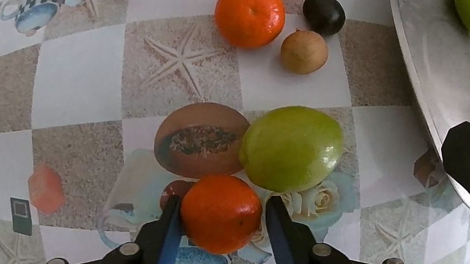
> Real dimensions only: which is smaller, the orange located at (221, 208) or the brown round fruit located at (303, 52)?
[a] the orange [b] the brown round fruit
b
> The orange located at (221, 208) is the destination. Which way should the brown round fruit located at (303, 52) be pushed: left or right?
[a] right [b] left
b
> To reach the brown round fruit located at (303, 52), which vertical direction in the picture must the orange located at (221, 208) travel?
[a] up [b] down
a
